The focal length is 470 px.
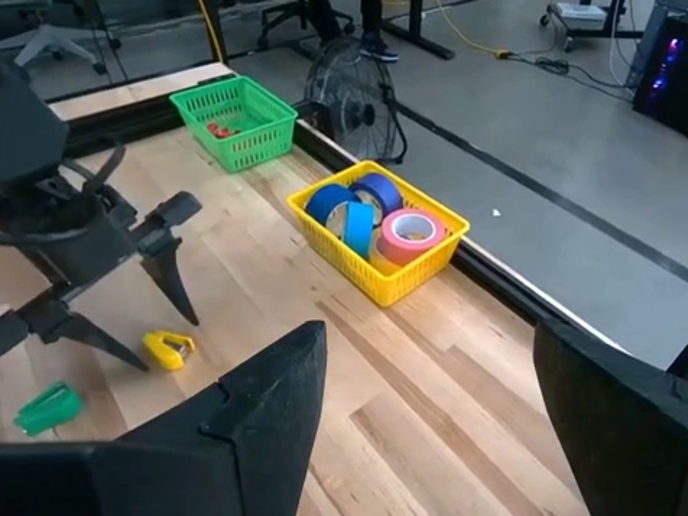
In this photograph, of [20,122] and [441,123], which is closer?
[20,122]

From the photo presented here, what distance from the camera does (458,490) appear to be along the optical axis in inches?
12.58

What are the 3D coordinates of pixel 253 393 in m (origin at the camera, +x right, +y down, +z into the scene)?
(-0.013, 0.020, 0.072)

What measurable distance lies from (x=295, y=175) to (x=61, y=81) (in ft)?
9.39

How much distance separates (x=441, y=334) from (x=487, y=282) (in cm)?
7.7

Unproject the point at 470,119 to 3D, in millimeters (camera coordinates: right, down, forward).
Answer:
(689, -754, 2481)

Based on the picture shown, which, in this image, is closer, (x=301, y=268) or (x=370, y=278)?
(x=370, y=278)

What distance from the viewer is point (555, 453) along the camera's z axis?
1.093 ft

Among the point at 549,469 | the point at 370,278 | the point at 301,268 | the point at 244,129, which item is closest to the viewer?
the point at 549,469

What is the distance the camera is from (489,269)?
45.3 centimetres

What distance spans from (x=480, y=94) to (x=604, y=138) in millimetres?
753

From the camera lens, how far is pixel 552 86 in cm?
275.5

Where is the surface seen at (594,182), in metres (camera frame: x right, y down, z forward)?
(1.152, -0.346, 2.037)

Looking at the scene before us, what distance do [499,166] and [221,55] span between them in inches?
61.69

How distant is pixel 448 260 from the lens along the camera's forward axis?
0.48 m

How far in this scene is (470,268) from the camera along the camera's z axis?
0.46 m

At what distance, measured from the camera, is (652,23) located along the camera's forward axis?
2.42 m

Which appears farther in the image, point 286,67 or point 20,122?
point 286,67

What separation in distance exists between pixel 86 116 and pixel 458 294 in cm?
57.2

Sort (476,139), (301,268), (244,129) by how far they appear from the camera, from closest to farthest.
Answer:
(301,268)
(244,129)
(476,139)

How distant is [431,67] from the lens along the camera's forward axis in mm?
2969

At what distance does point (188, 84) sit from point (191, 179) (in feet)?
0.87

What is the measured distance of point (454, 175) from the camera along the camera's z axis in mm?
2100
